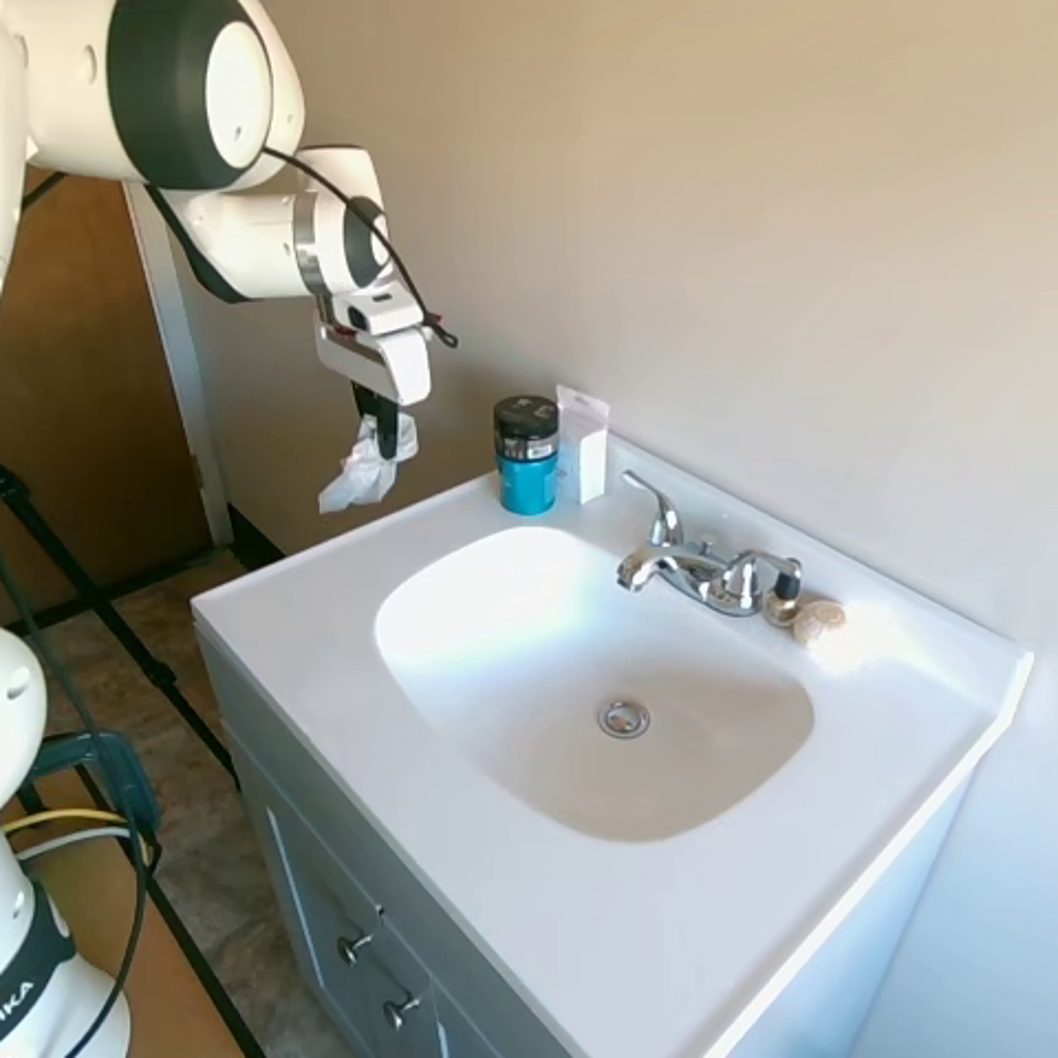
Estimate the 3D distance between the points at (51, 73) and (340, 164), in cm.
46.6
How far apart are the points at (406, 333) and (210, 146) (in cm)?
48.7
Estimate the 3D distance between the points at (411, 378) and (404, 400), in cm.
2.5
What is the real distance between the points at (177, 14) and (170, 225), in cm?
36.9
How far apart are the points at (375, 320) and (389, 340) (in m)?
0.025
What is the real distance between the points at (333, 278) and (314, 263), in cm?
2.2
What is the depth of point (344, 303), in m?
0.904
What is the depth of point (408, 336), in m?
0.916
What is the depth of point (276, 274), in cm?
80.6
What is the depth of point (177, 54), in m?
0.398
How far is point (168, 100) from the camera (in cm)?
40.4
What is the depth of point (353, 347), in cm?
97.2
